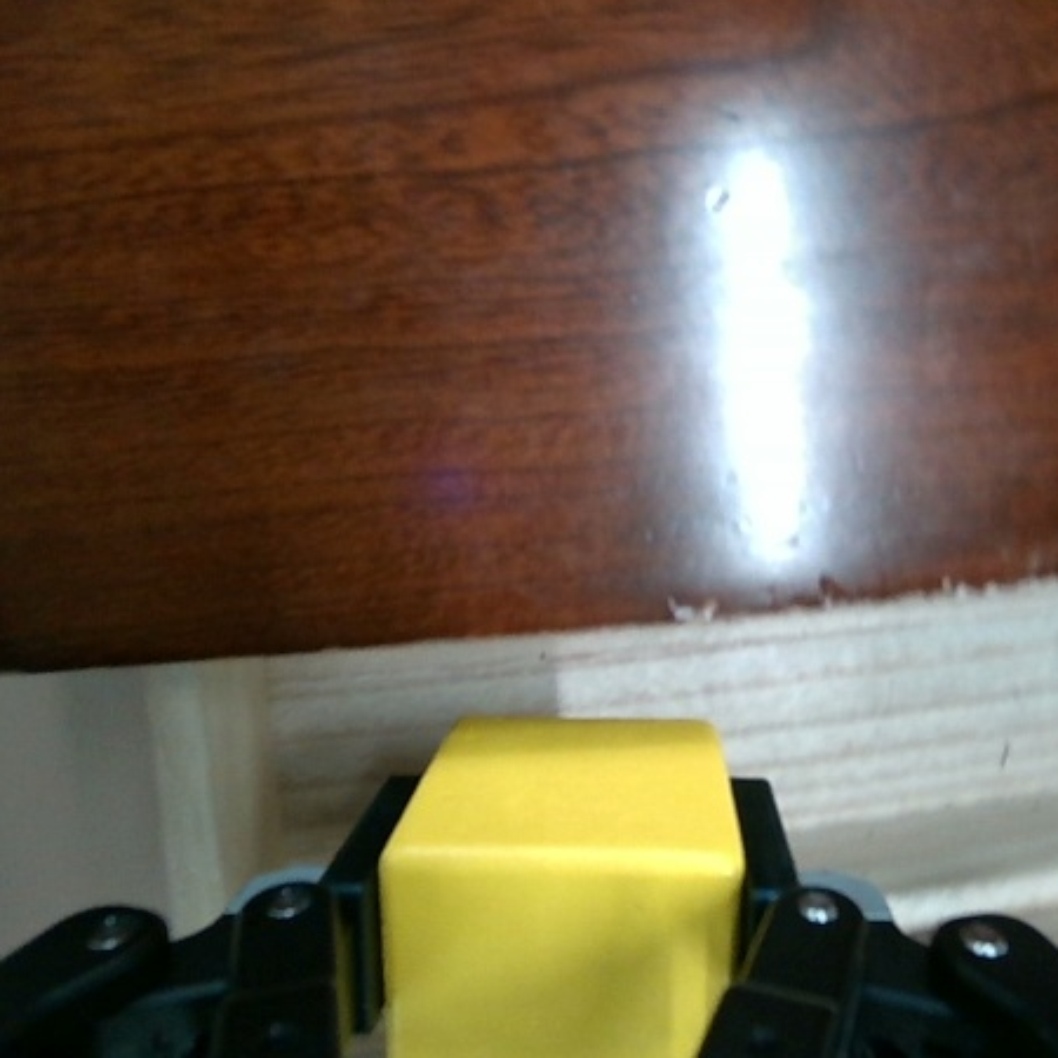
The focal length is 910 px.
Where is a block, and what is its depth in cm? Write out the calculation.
Position in the image: (560, 859)
Opposite edges: (382, 888), (739, 888)
Size in the image = 739 - 382 = 357 px
Real size ≈ 4.8 cm
Distance = focal length * real size / size in the image = 910 * 4.8 / 357 = 12.2 cm
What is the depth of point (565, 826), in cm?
13.1
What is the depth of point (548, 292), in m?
0.153
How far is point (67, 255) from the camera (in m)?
0.144
